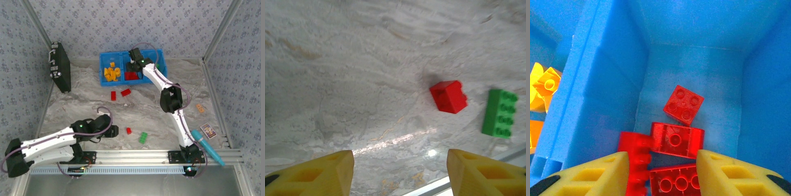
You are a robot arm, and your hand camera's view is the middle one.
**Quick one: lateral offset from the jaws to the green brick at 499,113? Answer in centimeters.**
13 centimeters to the right

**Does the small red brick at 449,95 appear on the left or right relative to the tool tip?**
right

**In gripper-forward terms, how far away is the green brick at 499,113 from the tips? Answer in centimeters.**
about 11 centimeters

